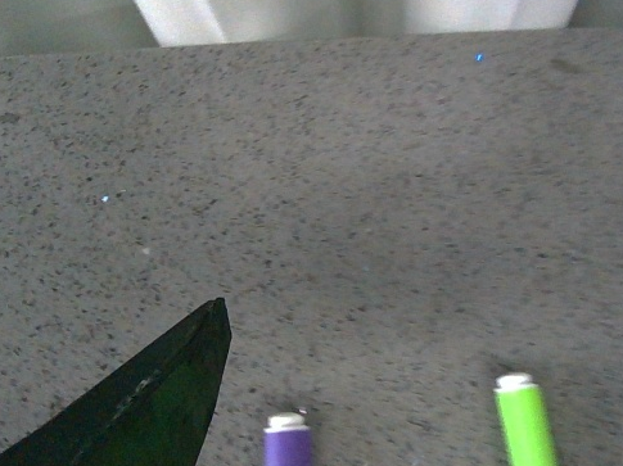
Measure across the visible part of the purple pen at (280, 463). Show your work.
Real size ~ 1.7 cm
Edge pixels: (263, 463), (311, 463)
Size in the image = 311 - 263 = 48 px
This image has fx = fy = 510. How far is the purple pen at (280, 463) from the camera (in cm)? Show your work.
Distance from the camera = focal length * real size / size in the image = 510 * 1.7 / 48 = 18.1 cm
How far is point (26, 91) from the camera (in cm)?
26.7
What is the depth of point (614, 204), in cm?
23.9
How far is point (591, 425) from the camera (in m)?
0.195
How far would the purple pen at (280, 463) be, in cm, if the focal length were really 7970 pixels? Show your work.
Distance from the camera = focal length * real size / size in the image = 7970 * 1.7 / 48 = 282.3 cm
